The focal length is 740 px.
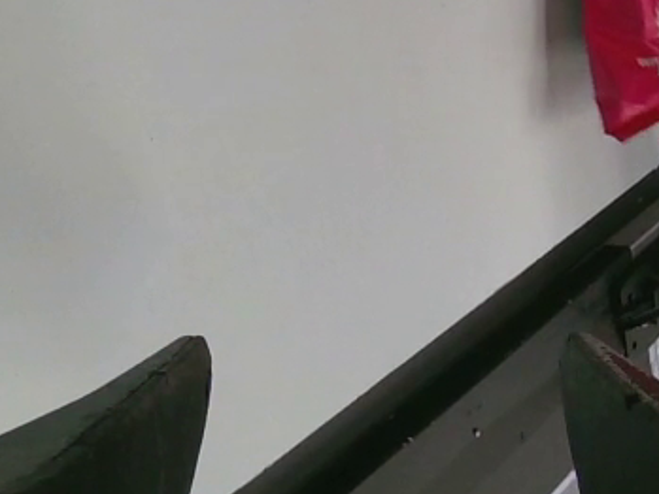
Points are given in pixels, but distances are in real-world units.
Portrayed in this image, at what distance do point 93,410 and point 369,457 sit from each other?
0.283 m

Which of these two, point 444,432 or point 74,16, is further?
point 444,432

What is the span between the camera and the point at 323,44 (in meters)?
0.314

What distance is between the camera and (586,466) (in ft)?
0.418

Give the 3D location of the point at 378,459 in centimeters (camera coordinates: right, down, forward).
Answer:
(2.5, 10.7, 37.2)

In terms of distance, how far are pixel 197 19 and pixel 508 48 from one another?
187 mm

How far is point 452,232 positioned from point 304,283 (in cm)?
9.8

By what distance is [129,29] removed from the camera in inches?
10.30

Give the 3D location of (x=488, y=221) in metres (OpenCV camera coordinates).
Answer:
(0.088, -0.015, 0.402)

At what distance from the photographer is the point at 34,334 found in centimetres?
25.5

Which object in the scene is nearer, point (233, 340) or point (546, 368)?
point (233, 340)

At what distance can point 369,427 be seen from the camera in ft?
1.221

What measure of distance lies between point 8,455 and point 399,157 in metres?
0.281

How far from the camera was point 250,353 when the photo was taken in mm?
313

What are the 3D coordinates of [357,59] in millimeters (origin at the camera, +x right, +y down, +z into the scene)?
(13, -84, 328)

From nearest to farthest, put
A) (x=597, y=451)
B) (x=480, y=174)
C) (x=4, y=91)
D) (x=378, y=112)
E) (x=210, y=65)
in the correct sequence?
(x=597, y=451), (x=4, y=91), (x=210, y=65), (x=378, y=112), (x=480, y=174)

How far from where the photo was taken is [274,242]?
31.3cm

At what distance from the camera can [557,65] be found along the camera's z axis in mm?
422

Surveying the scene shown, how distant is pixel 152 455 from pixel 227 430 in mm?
202

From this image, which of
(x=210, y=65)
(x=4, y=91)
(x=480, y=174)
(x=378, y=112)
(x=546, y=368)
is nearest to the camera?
(x=4, y=91)

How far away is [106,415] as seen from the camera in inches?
4.05

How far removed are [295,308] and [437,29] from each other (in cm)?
15.2

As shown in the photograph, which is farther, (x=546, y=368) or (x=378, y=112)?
(x=546, y=368)
